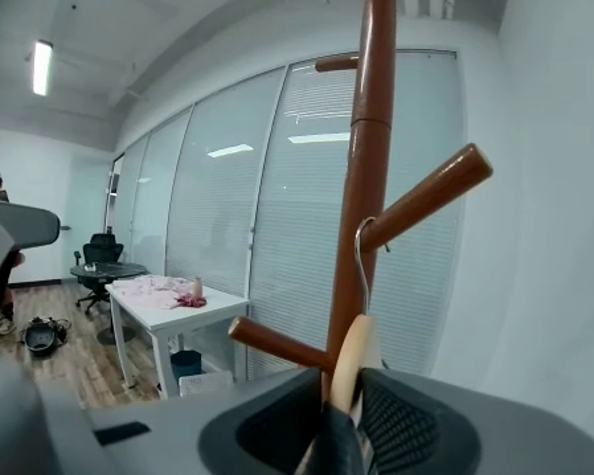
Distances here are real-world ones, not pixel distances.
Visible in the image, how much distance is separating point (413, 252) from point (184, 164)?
1806mm

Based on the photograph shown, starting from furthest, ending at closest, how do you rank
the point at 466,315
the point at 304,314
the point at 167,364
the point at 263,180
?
the point at 263,180 → the point at 304,314 → the point at 167,364 → the point at 466,315

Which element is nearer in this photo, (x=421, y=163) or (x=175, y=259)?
(x=421, y=163)

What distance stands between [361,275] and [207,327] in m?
1.512

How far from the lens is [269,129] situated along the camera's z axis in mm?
1181

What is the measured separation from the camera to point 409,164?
0.779m

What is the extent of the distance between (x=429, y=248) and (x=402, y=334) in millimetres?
400

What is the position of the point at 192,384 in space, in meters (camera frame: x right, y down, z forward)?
(-0.550, 0.686, 0.793)

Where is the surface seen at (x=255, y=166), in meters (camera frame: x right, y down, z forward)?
(-0.250, -0.428, 1.203)

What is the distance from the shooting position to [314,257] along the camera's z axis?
96.5 centimetres

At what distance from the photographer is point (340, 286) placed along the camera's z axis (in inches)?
5.39

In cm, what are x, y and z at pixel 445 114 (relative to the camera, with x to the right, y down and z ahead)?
(64.8, -61.0, 71.0)

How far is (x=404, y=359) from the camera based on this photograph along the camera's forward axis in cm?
70.0

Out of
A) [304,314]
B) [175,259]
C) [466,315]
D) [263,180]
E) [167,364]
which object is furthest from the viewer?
[175,259]

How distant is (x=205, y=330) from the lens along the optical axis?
132.9cm

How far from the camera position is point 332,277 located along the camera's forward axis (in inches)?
35.76

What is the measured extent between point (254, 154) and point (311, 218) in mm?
584

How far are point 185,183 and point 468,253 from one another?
1.910 m

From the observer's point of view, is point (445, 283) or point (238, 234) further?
point (238, 234)

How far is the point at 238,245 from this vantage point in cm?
121.8

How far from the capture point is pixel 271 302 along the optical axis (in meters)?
1.073

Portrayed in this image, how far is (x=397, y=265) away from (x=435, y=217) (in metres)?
0.263

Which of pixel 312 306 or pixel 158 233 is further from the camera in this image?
pixel 158 233
